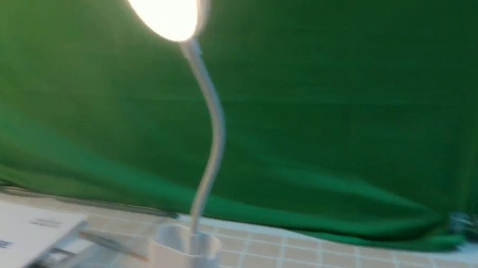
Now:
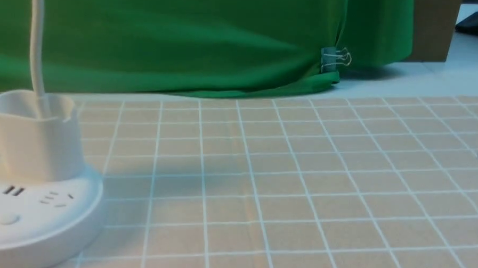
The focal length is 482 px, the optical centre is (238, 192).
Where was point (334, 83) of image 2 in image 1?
[457, 245]
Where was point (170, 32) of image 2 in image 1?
[302, 177]
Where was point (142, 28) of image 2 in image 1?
[278, 171]
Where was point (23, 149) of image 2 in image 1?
out of view
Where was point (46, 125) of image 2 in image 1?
[192, 260]
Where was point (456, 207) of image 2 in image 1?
out of view
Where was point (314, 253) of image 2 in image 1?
out of view
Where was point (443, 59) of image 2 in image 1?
out of view
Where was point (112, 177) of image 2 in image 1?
out of view
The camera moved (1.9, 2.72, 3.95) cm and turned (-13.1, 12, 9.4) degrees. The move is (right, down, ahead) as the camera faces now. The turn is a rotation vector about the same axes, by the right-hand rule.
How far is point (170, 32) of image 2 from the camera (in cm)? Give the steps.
In image 1: (302, 177)
Lens distortion: small
Corrected for the turn = (302, 177) rotated by (13.1, -12, -9.4) degrees = (188, 62)
Parallax in y = 62 - 32 = 30 px
Pixels from centre = 62 - 192 = -130 px
Depth = (focal length * move down - pixels from centre * move ahead) / parallax = (482 * 2.72 - (-130) * 3.95) / 30 = (1311.04 - (-513.5)) / 30 = 1824.54 / 30 = 60.8 cm
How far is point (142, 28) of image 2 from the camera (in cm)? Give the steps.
In image 1: (278, 171)
Lens distortion: small
Corrected for the turn = (278, 171) rotated by (13.1, -12, -9.4) degrees = (163, 59)
Parallax in y = 59 - 28 = 31 px
Pixels from centre = 59 - 192 = -133 px
Depth = (focal length * move down - pixels from centre * move ahead) / parallax = (482 * 2.72 - (-133) * 3.95) / 31 = (1311.04 - (-525.35)) / 31 = 1836.39 / 31 = 59.2 cm
